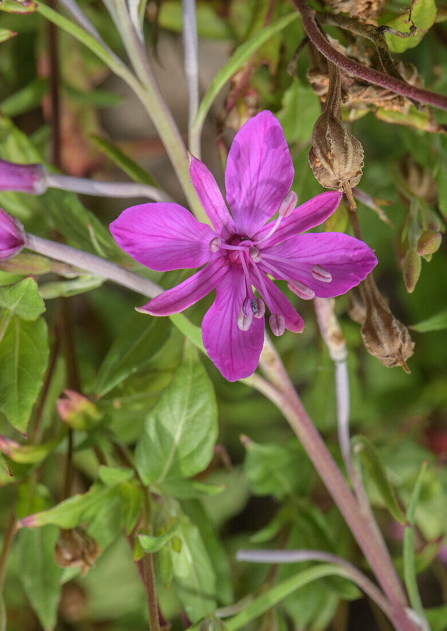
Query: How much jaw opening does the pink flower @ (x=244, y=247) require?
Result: 0.025 metres
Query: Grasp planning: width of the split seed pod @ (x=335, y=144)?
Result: 0.005 metres
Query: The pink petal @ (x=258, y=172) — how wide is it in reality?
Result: 0.007 metres
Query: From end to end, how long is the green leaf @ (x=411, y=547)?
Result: 0.021 metres
